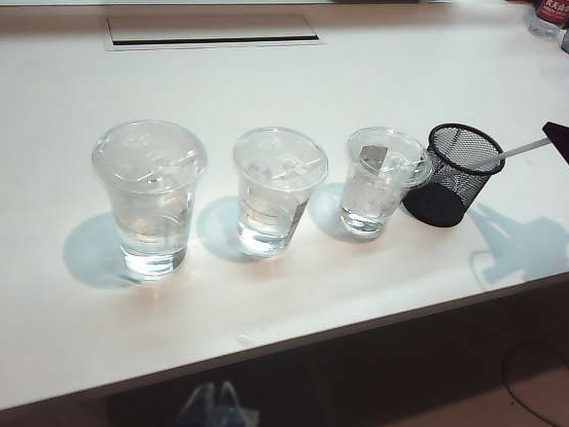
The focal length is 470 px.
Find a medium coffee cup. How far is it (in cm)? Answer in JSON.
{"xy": [278, 188], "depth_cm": 43.7}
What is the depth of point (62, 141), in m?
0.61
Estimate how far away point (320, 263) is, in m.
0.54
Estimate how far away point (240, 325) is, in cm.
47.1
